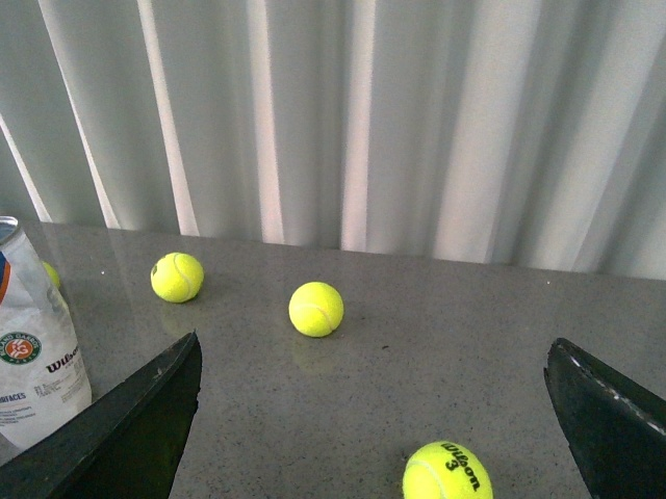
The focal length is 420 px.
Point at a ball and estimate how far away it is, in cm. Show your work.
Pixel: (447, 474)
Opposite edges: (404, 469), (485, 469)
Span in the image = 485 − 404 = 81 px
Physical span ≈ 6.0 cm
Distance = focal length × physical span / span in the image = 420 × 6.0 / 81 = 31.1 cm
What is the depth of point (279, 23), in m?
0.537
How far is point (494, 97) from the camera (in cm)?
55.8
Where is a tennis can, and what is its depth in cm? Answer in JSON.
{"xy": [30, 353], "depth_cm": 31.0}
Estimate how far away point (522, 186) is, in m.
0.645
